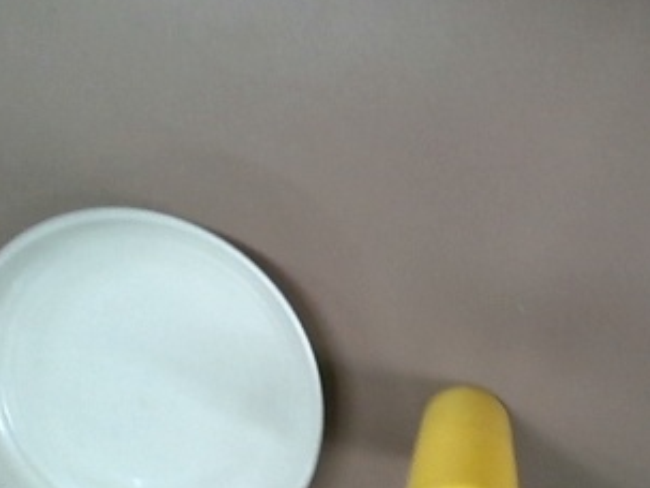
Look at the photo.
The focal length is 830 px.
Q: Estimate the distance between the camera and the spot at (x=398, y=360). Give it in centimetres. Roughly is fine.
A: 44cm.
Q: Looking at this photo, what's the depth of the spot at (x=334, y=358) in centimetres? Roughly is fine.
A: 44cm.
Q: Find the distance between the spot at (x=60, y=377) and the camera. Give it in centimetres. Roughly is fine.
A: 47cm.
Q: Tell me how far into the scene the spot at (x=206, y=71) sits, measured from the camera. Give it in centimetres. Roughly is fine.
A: 44cm.
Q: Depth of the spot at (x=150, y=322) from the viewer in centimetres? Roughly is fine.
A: 45cm.
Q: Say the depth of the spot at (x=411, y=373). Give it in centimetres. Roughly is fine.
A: 44cm.
